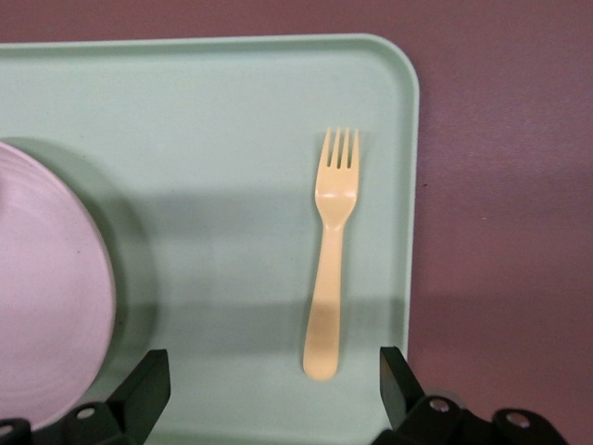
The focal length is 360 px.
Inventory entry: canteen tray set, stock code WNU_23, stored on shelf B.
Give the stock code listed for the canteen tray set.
WNU_23

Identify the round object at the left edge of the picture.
A pink plate

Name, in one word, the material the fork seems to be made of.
Plastic

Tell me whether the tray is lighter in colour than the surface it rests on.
Yes, the tray is lighter than the surface.

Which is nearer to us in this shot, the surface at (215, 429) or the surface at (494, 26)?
The surface at (494, 26).

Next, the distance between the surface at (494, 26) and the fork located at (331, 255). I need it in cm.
16.2 cm.

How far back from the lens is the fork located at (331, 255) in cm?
22.0 cm.

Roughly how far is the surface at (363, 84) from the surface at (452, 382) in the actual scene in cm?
19.6 cm.

